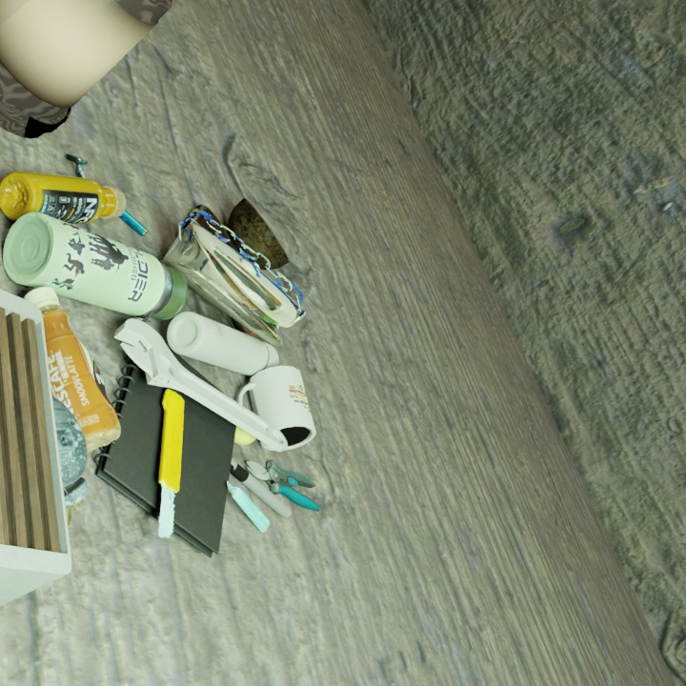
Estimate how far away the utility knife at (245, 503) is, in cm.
101.9
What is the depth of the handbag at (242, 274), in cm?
110.6
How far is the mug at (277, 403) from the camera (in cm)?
116.0
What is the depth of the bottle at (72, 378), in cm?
85.2
